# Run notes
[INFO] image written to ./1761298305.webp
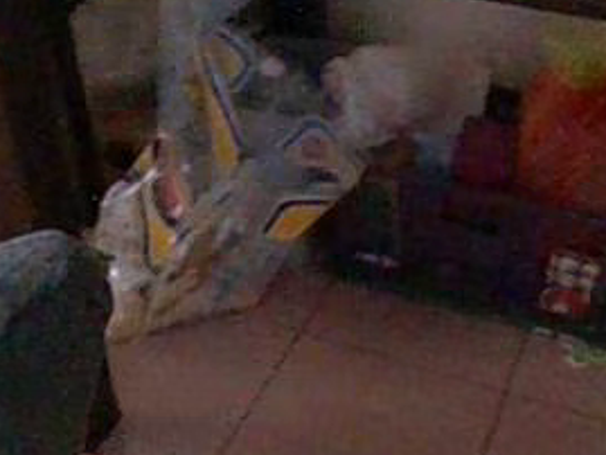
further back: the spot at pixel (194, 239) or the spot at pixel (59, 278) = spot at pixel (194, 239)
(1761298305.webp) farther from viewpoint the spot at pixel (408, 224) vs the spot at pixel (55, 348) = spot at pixel (408, 224)
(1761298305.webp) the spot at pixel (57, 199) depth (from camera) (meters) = 0.860
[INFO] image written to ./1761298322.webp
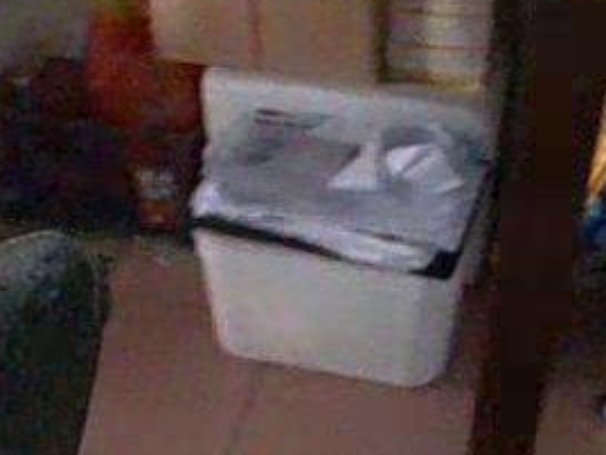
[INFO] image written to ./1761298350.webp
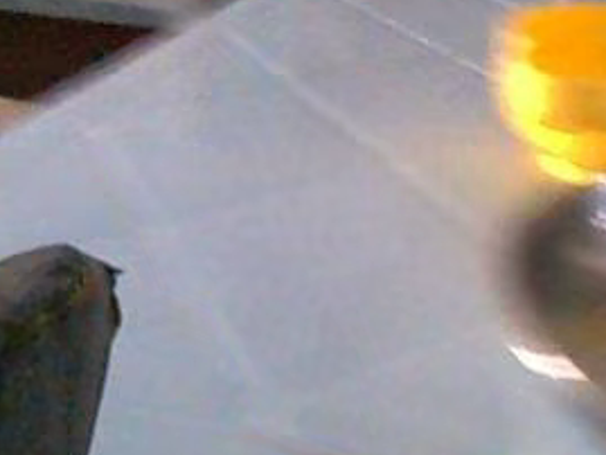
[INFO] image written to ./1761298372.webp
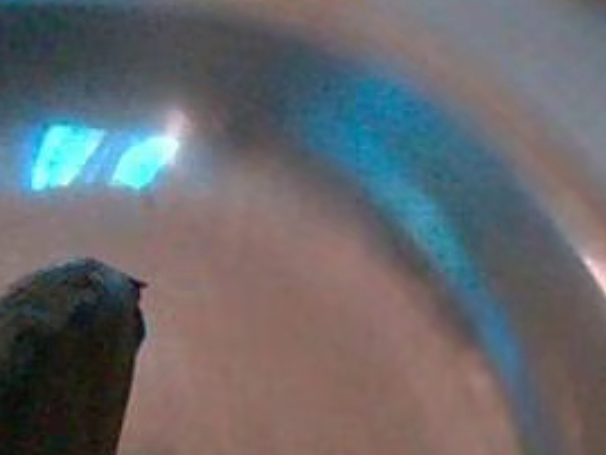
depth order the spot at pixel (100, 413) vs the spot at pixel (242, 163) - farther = spot at pixel (242, 163)
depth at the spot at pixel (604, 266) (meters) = 0.113
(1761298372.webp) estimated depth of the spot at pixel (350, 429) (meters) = 0.121
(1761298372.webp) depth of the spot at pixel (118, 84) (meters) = 0.155
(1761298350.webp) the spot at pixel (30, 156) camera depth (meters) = 0.364
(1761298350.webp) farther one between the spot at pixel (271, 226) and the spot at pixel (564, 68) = spot at pixel (564, 68)
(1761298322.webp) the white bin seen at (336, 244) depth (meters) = 0.974
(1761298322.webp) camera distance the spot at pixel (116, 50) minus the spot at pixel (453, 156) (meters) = 0.231
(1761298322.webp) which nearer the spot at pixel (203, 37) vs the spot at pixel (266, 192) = spot at pixel (266, 192)
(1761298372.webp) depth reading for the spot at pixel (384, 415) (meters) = 0.121
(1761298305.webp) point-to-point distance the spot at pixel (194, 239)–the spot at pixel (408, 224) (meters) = 0.285
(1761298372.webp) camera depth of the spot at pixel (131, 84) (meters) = 0.154
